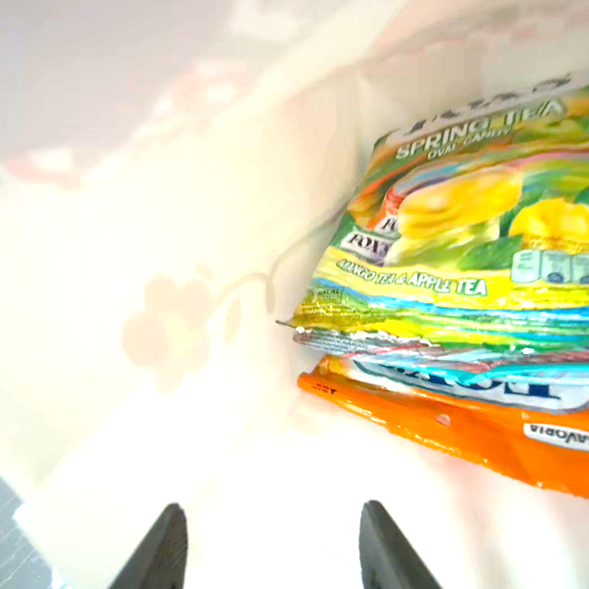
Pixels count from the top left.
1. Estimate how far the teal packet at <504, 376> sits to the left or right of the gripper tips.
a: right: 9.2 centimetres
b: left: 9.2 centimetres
a
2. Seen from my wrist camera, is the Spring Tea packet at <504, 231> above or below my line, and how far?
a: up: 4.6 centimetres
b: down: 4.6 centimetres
a
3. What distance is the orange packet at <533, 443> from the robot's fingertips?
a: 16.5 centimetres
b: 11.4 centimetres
b
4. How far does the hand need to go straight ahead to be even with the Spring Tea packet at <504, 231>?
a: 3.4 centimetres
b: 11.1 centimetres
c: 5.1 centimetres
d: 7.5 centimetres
d
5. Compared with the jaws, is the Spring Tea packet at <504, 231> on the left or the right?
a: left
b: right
b
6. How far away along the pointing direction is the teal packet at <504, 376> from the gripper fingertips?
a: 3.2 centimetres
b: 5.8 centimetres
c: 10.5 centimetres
b
